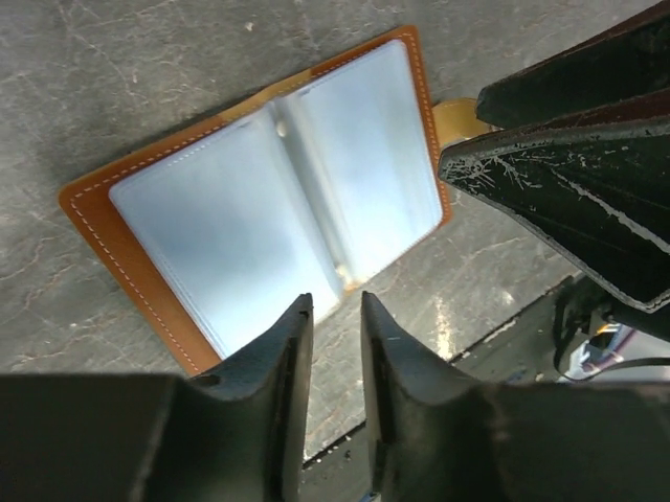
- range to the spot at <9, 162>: 12 cm
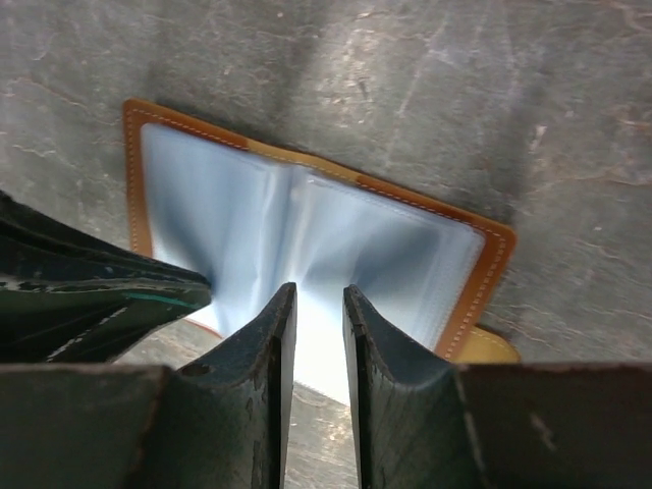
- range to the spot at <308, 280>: 16 cm
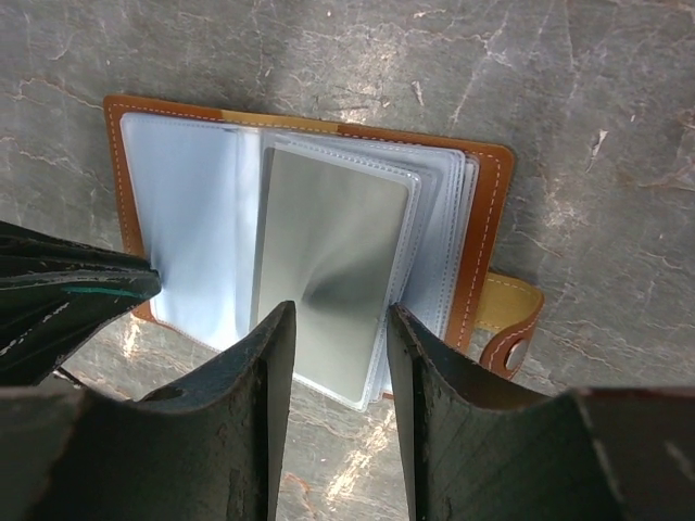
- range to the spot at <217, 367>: 9 cm
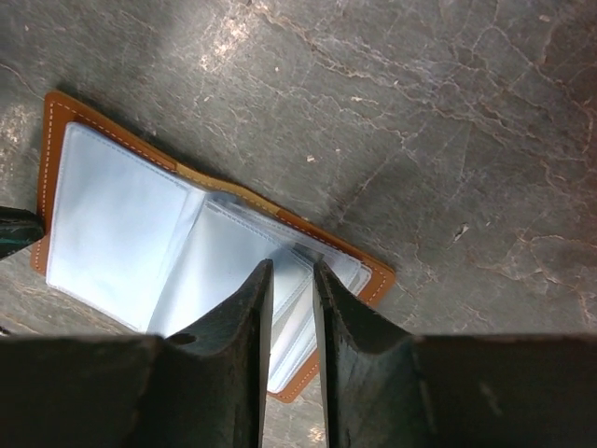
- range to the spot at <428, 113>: 12 cm
